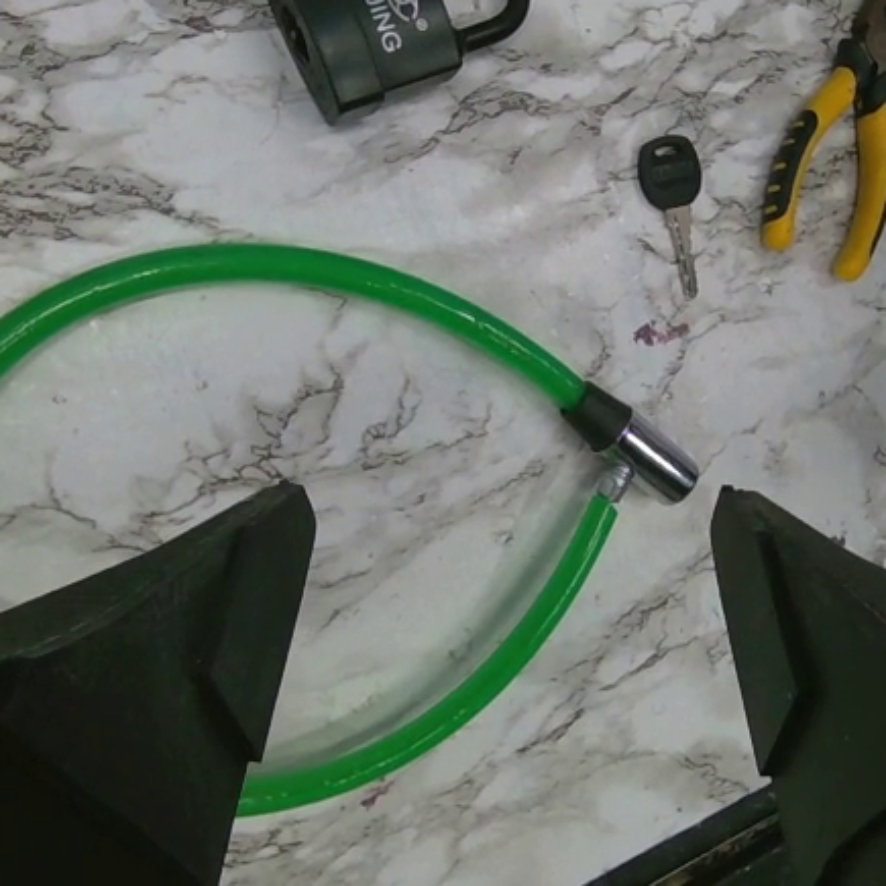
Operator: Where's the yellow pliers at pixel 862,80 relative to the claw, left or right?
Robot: Right!
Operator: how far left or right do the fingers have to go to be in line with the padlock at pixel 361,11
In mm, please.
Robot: About 51 millimeters left, I think.
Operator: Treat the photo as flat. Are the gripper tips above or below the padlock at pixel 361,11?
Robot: In the photo, the gripper tips are below the padlock at pixel 361,11.
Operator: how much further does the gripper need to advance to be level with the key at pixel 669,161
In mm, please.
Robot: It's 194 millimeters.
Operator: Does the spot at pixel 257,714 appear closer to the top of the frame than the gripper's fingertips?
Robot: No.
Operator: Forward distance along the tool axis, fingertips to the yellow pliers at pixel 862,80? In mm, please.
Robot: Approx. 243 millimeters.
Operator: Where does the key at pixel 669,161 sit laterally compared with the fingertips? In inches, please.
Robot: From here, 2.2 inches right.
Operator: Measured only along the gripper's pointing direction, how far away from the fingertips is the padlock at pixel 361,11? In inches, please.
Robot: 6.8 inches along the approach axis.
